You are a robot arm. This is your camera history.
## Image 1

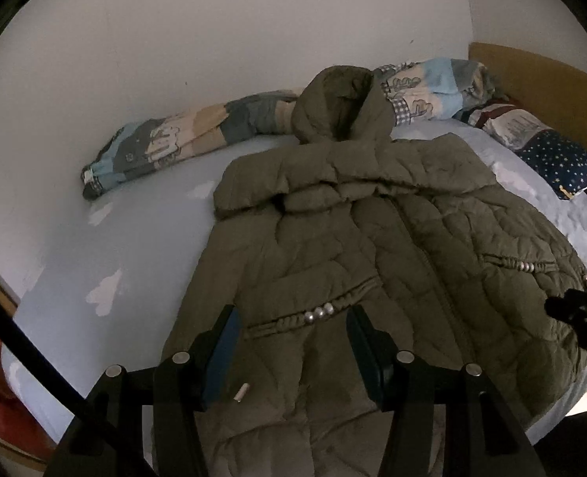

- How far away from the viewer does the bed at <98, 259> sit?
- About 15.2 inches
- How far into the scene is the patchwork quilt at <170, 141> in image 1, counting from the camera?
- About 27.2 inches
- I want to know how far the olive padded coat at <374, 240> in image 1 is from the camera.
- About 10.2 inches
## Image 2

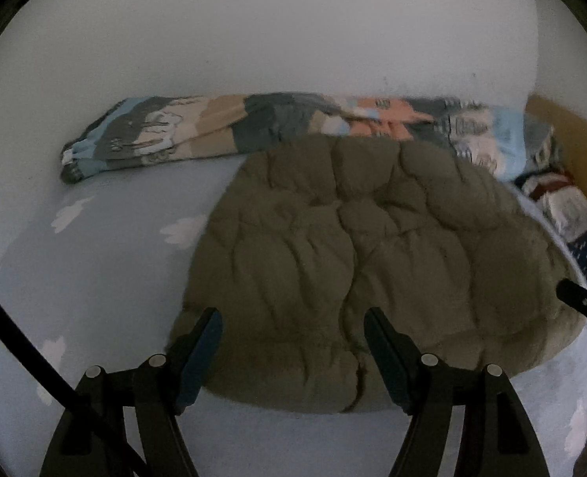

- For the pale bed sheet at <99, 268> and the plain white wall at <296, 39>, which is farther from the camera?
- The plain white wall
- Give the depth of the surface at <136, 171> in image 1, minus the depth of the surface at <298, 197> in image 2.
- 17.2 inches
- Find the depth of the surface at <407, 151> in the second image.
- About 10.3 inches
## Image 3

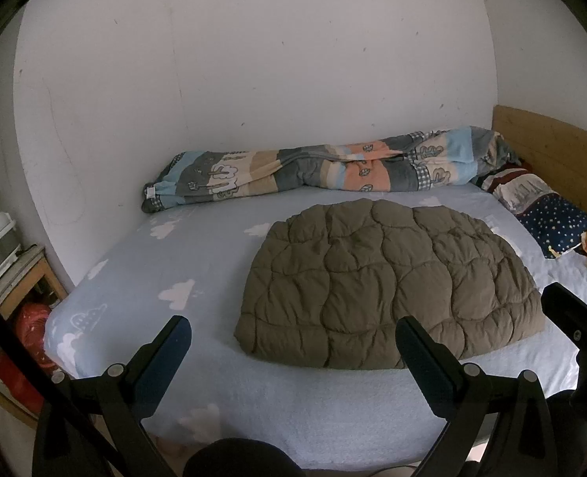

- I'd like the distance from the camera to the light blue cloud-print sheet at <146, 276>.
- About 22.1 inches
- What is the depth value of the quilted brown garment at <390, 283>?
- About 12.5 inches
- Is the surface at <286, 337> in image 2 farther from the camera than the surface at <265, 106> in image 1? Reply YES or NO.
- NO
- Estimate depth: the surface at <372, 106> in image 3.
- About 44.8 inches
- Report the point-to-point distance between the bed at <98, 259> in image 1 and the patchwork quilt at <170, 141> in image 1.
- About 18.8 inches
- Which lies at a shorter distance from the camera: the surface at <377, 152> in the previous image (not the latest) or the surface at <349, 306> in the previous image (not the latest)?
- The surface at <349, 306> in the previous image (not the latest)
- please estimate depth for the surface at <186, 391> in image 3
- About 11.7 inches
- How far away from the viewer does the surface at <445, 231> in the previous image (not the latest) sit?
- About 7.8 inches
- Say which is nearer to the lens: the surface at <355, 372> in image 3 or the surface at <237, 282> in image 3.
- The surface at <355, 372> in image 3
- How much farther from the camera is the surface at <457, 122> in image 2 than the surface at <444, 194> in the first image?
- 9.3 inches
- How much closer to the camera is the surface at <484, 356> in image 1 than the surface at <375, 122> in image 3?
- 41.1 inches
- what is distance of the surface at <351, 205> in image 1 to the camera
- About 12.4 inches
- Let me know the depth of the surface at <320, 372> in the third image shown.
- About 12.4 inches
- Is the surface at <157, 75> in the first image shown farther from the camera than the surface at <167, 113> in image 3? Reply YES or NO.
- NO
